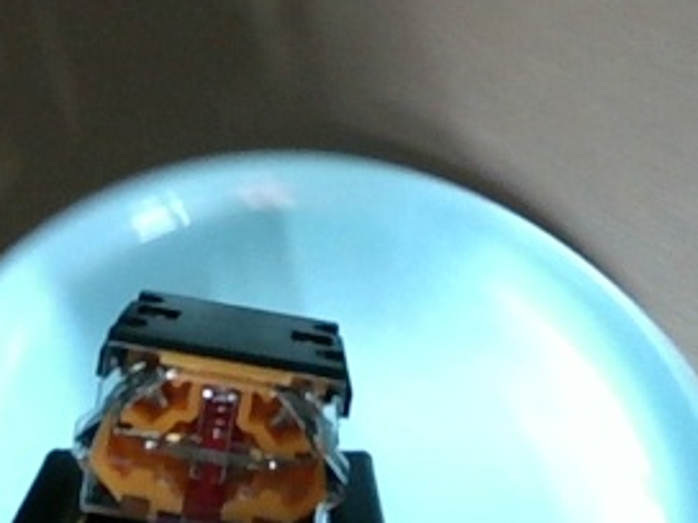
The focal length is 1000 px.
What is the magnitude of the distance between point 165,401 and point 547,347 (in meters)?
0.094

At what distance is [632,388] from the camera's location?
0.695ft

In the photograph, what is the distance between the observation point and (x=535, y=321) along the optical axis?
0.691ft

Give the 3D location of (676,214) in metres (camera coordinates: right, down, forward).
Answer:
(0.067, -0.010, 0.210)

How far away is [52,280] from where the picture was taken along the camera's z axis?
0.694 feet

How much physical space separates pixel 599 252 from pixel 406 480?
0.208 ft

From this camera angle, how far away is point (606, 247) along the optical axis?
0.212 m

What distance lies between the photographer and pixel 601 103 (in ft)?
0.675

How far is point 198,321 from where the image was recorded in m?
0.159

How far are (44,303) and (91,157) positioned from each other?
33mm

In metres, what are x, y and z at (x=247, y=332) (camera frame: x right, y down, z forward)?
(-0.016, 0.011, 0.158)

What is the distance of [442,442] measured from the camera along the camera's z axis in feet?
0.718

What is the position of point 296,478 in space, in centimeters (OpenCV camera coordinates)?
(-0.8, 2.9, 14.2)

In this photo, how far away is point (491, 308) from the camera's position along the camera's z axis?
21.1cm

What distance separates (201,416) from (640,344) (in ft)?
0.330

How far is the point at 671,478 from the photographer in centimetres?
21.5

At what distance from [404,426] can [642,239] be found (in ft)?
0.208
